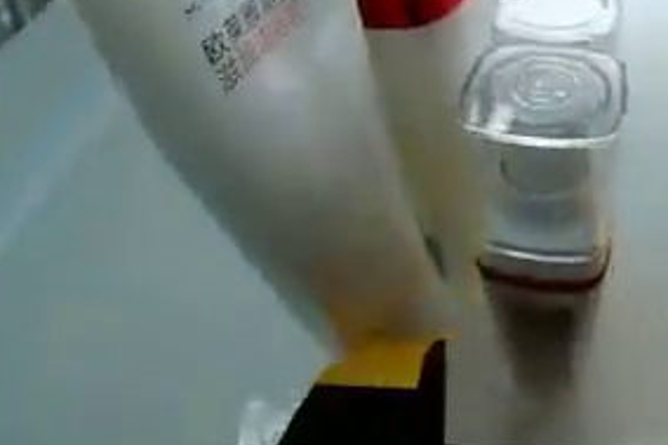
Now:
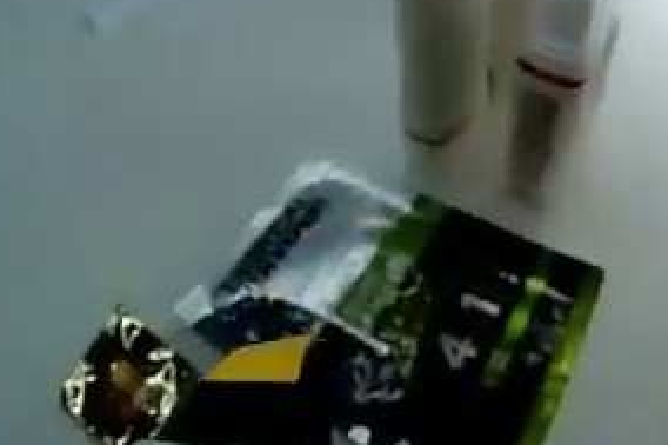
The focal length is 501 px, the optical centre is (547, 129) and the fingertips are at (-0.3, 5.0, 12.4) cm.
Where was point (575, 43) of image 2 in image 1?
[574, 233]
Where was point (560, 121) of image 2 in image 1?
[578, 324]
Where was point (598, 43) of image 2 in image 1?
[609, 214]
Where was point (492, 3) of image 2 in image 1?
[401, 169]
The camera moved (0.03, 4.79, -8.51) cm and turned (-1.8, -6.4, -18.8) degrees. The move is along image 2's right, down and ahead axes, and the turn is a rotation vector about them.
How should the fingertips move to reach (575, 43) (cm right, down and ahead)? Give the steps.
Match in image 1: (574, 233)
Lens distortion: small
With the camera's turn undone = (574, 233) rotated by (1.8, 6.4, 18.8) degrees = (597, 230)
Parallax in y = 230 − 43 = 187 px
Pixels from centre = 230 − 129 = 101 px
Depth = (focal length × move down − pixels from centre × move ahead) / parallax = (501 × 4.79 − 101 × (-8.51)) / 187 = (2399.79 − (-859.51)) / 187 = 3259.3 / 187 = 17.4 cm
Right of the camera = (x − centre x) × depth / focal length = (575 − 547) × 17.4 / 501 = 1.0 cm
Down from the camera = (y − centre y) × depth / focal length = (43 − 129) × 17.4 / 501 = -3.0 cm
Offset = (right, down, depth) − fingertips = (1.0, -3.0, 17.4) − (-0.3, 5.0, 12.4) = (1.3, -8.0, 5.0) cm
Between the fingers? no
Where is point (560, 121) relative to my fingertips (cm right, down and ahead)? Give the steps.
Match in image 1: (578, 324)
Lens distortion: small
With the camera's turn undone = (578, 324) rotated by (1.8, 6.4, 18.8) degrees = (571, 316)
Parallax in y = 316 − 121 = 195 px
Pixels from centre = 316 − 129 = 187 px
Depth = (focal length × move down − pixels from centre × move ahead) / parallax = (501 × 4.79 − 187 × (-8.51)) / 195 = (2399.79 − (-1591.37)) / 195 = 3991.16 / 195 = 20.5 cm
Right of the camera = (x − centre x) × depth / focal length = (560 − 547) × 20.5 / 501 = 0.5 cm
Down from the camera = (y − centre y) × depth / focal length = (121 − 129) × 20.5 / 501 = -0.3 cm
Offset = (right, down, depth) − fingertips = (0.5, -0.3, 20.5) − (-0.3, 5.0, 12.4) = (0.8, -5.3, 8.1) cm
Between the fingers? no
